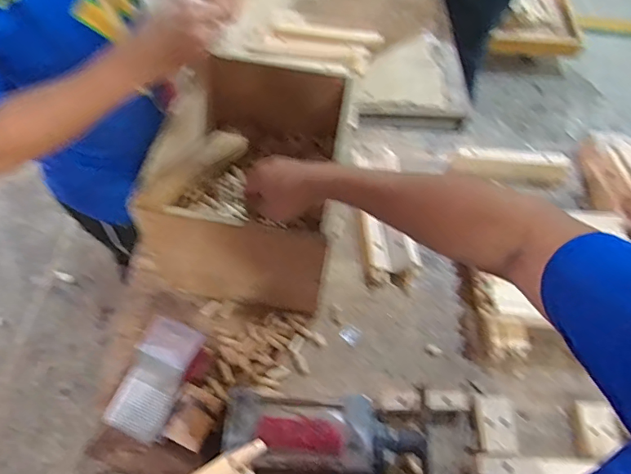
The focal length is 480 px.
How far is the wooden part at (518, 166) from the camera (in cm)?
97.2
